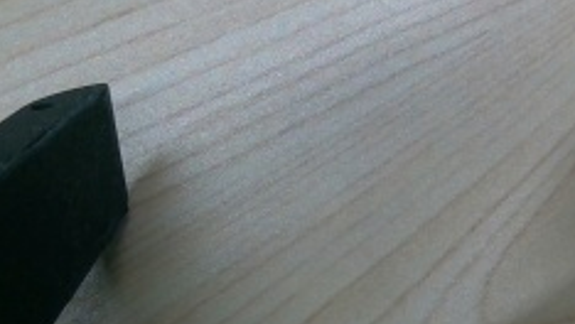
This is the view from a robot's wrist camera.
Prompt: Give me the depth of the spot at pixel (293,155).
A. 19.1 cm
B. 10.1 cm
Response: B

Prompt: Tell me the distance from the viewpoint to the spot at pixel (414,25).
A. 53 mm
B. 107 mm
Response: B

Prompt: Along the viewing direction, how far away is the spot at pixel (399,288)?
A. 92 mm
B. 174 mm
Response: A

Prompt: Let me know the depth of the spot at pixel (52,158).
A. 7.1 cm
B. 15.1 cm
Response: A

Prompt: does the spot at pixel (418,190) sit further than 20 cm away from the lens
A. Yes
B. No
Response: B

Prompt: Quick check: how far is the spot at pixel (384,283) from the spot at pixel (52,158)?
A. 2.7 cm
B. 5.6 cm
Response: B

